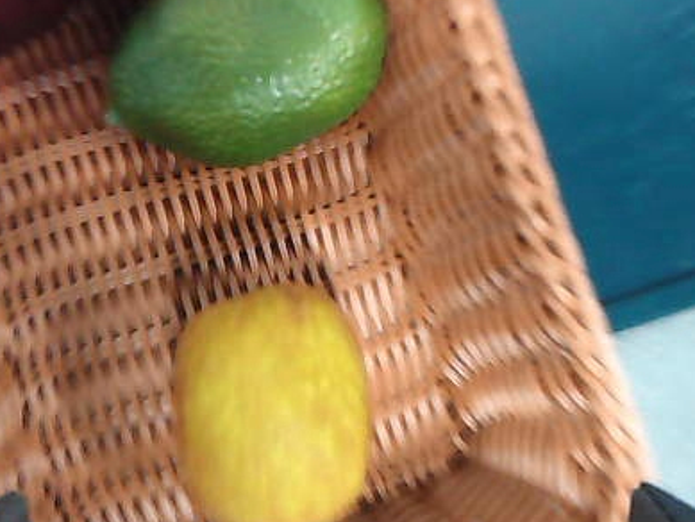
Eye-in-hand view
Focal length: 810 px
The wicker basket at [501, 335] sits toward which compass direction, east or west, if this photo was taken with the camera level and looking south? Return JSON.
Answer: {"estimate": "west"}
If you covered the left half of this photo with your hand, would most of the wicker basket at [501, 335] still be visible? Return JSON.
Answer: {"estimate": "yes"}
